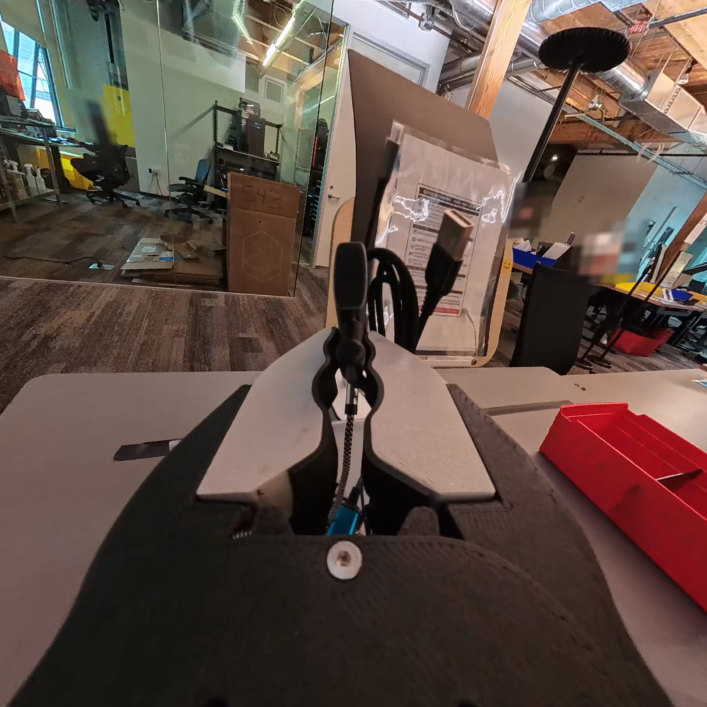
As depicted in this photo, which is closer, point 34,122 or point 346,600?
point 346,600

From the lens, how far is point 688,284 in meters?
4.791

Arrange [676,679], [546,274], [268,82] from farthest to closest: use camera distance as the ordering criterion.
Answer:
[268,82], [546,274], [676,679]

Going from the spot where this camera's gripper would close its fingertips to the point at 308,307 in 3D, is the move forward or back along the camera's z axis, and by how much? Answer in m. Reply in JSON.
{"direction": "forward", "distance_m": 2.671}

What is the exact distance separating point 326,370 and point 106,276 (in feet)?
10.235

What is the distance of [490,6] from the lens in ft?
7.763

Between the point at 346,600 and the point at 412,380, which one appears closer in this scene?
the point at 346,600

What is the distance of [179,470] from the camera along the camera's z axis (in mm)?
69

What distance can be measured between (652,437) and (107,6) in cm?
735.0

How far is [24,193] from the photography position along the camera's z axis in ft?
10.584

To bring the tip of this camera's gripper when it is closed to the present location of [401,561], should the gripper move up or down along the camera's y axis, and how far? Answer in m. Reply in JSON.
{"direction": "down", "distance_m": 0.044}

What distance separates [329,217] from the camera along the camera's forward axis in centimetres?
387.5

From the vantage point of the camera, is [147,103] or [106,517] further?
[147,103]

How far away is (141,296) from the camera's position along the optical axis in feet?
7.415

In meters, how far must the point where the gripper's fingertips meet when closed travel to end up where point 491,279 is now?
0.457

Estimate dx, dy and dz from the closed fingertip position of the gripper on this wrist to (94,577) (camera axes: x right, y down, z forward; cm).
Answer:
(-4.4, 4.8, -9.3)

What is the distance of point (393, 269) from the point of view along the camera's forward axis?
15.8 centimetres

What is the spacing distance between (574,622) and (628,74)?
17.389 feet

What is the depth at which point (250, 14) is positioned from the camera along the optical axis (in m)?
4.246

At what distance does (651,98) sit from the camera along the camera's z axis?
3432 mm

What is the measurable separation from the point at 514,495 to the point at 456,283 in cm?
46.5

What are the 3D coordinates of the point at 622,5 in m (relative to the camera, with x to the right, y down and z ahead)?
(1.950, -2.524, 2.151)

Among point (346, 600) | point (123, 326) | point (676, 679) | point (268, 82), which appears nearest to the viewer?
point (346, 600)

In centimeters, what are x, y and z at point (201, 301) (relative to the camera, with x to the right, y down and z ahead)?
(-124.0, -42.7, 241.5)

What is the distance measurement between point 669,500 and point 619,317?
180.09 inches

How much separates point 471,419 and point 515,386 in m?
0.809

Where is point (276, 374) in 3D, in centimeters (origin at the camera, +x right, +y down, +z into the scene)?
(-2.6, 0.7, 9.9)
